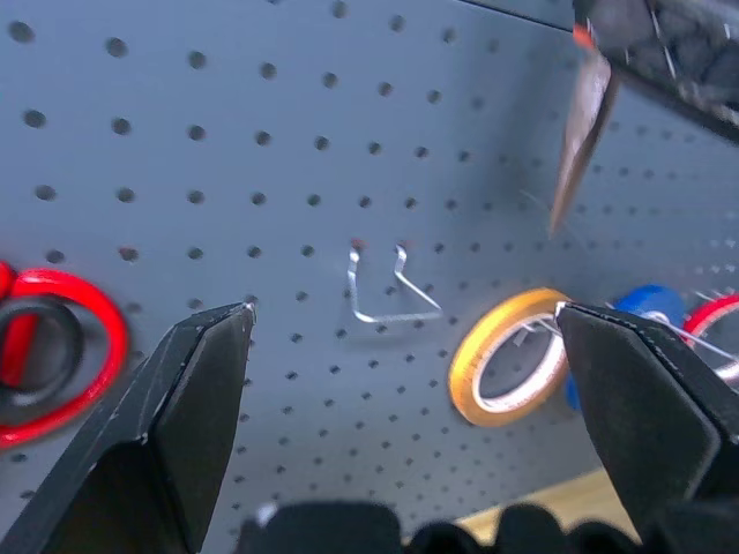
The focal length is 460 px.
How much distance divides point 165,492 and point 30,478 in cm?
20.9

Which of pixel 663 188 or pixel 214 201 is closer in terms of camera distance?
pixel 214 201

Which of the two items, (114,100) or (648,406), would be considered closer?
(648,406)

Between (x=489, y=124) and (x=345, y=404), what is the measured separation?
0.582 feet

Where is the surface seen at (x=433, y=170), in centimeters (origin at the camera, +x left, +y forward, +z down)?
(-3.2, 22.2, -5.4)

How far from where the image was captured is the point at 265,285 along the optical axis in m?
0.21

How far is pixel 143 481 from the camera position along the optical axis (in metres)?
0.06

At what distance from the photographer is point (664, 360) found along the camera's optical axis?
73 millimetres

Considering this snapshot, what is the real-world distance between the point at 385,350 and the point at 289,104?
5.74 inches

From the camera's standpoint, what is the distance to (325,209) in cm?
20.8

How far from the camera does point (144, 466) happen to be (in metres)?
0.06

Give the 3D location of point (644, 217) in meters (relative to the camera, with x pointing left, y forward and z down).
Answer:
(-0.189, 0.307, -0.043)

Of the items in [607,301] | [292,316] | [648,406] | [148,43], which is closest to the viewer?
[648,406]

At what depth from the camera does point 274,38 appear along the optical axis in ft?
0.55

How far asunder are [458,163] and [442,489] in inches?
10.67

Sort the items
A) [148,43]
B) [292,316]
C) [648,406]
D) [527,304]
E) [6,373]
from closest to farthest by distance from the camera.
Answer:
[648,406] < [148,43] < [6,373] < [292,316] < [527,304]

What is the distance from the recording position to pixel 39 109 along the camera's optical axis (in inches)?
5.91

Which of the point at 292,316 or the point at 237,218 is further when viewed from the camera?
the point at 292,316

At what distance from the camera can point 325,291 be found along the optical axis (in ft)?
0.75

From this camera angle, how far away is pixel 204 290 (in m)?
0.20

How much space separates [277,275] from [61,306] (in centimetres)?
8.7

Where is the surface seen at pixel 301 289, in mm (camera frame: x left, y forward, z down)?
(33, 222, 5)

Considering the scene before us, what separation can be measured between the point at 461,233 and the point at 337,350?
0.305 ft
